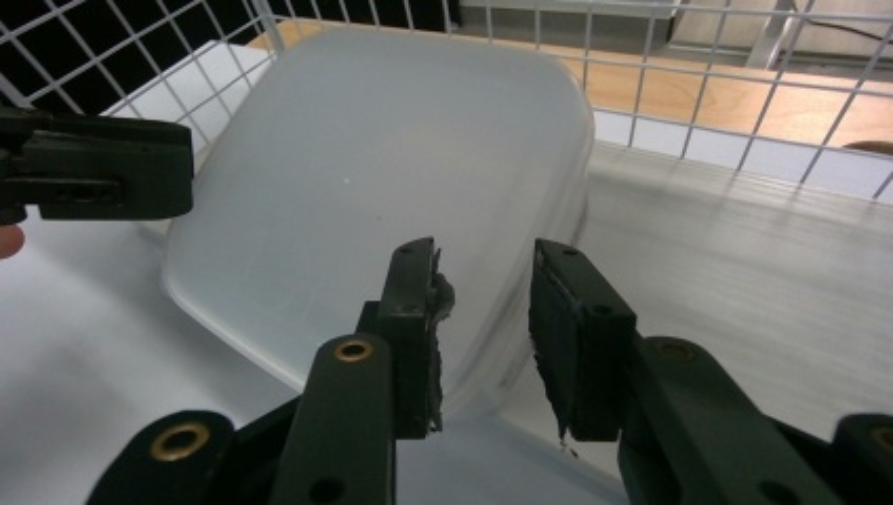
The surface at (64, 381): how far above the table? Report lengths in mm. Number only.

0

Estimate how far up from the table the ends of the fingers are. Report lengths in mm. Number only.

73

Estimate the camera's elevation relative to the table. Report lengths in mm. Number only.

163

